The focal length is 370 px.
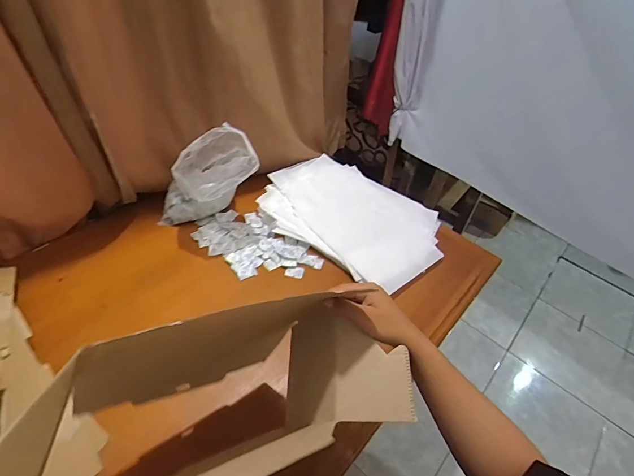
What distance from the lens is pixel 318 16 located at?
2.794 ft

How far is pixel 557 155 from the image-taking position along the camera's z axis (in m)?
0.780

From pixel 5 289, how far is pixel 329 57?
97.0cm

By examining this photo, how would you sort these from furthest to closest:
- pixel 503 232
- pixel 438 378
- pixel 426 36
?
pixel 503 232, pixel 426 36, pixel 438 378

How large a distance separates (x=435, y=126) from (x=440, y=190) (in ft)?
1.997

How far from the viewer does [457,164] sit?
121.1cm

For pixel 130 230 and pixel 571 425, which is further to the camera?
pixel 571 425

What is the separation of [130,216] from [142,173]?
0.422 feet

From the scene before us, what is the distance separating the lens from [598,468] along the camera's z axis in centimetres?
120.5

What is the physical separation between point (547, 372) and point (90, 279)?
1571 mm

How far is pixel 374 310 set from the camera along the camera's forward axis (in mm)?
442

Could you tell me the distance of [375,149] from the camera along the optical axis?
1.995 metres

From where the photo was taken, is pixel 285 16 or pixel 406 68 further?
pixel 406 68

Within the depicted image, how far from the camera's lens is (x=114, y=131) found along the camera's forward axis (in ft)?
2.580

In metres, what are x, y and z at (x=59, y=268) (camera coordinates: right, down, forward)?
(-0.569, 0.067, 0.817)

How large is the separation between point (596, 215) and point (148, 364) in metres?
1.037

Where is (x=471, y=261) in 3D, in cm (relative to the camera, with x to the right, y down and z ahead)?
(36.3, 5.5, 86.9)

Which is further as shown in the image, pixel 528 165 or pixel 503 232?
pixel 503 232

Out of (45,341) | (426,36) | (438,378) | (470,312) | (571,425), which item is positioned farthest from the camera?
(470,312)

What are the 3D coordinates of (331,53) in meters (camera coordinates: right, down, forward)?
(0.043, -0.543, 1.094)

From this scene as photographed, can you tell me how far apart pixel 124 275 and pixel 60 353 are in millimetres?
200

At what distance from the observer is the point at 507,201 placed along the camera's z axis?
115.2 centimetres

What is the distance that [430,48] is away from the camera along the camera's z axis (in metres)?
1.097
